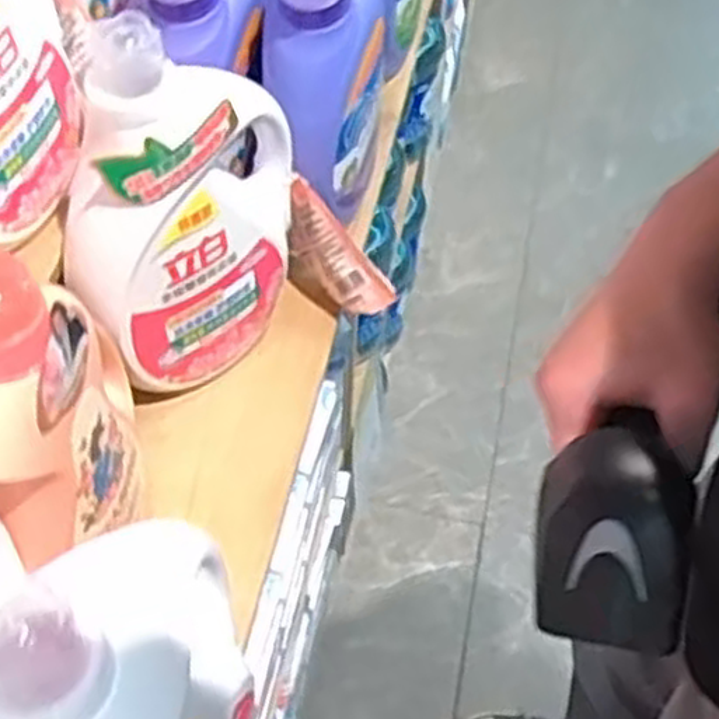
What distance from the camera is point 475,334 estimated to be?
2.033m

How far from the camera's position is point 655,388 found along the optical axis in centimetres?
48.7

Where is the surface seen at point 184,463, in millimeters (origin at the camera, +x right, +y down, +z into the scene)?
(-143, 86, 828)

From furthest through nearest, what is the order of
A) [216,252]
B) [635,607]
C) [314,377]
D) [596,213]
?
[596,213] → [314,377] → [216,252] → [635,607]

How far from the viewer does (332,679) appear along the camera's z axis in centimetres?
153.1

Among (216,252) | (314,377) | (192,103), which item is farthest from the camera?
(314,377)

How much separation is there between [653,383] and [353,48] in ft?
1.563

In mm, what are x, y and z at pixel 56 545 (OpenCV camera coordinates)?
(-203, 126, 674)

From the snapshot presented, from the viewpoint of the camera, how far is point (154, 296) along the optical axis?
778 millimetres

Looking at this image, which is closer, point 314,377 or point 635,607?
point 635,607

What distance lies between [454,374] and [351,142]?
1.064 meters

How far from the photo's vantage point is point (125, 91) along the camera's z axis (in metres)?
0.672

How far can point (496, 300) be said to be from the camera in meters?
2.103

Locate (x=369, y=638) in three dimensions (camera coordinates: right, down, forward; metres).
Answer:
(0.015, 0.437, 1.581)

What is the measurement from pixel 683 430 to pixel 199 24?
1.793 feet

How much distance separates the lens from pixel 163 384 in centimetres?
87.3

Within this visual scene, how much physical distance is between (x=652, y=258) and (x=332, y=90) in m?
0.431

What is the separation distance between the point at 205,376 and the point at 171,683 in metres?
0.443

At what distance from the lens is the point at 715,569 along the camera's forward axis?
517mm

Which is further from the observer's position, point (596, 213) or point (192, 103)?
point (596, 213)

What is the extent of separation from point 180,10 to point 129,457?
358 millimetres

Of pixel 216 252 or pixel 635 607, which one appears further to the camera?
pixel 216 252

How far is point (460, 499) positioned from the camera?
1.806 metres
